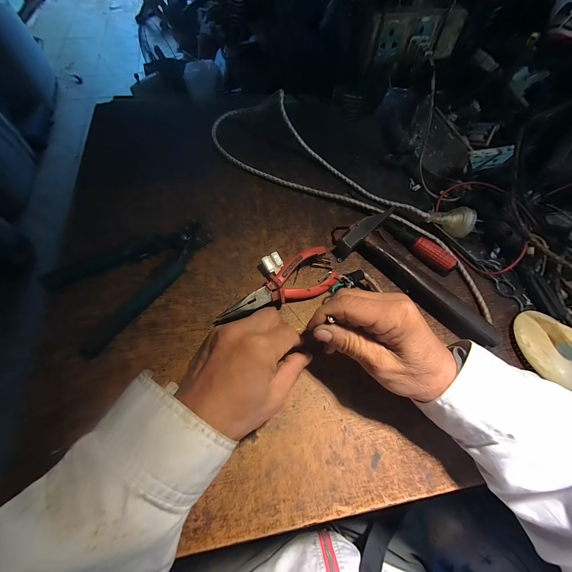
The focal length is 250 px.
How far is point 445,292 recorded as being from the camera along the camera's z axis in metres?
0.290

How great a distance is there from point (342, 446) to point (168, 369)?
0.188m

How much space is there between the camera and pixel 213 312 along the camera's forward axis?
279mm

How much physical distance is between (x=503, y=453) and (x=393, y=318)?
5.27 inches

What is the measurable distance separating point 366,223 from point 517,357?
0.239 meters

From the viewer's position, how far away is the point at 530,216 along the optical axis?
34.3cm

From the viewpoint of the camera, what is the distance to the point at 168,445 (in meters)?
0.162

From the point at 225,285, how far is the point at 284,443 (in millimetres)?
177

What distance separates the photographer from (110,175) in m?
0.343

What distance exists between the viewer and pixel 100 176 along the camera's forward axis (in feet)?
1.113

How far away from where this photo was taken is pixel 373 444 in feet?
0.787

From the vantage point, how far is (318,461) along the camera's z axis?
0.231m

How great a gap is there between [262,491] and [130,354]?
18.0cm

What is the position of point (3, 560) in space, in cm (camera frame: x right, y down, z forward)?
(-15.1, 14.6, 13.1)

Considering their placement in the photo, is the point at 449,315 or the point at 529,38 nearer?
the point at 449,315

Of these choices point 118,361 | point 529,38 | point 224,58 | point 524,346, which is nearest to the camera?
point 118,361

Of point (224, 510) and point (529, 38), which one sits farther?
point (529, 38)

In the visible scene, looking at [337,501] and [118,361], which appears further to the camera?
[118,361]

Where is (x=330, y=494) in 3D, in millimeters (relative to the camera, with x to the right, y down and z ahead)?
(40, 187, 221)

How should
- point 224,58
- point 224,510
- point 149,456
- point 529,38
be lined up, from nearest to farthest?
point 149,456 → point 224,510 → point 529,38 → point 224,58

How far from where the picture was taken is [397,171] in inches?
15.75

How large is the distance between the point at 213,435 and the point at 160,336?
13.1 cm

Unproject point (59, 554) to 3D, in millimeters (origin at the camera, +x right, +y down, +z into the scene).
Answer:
(-121, 144, 131)
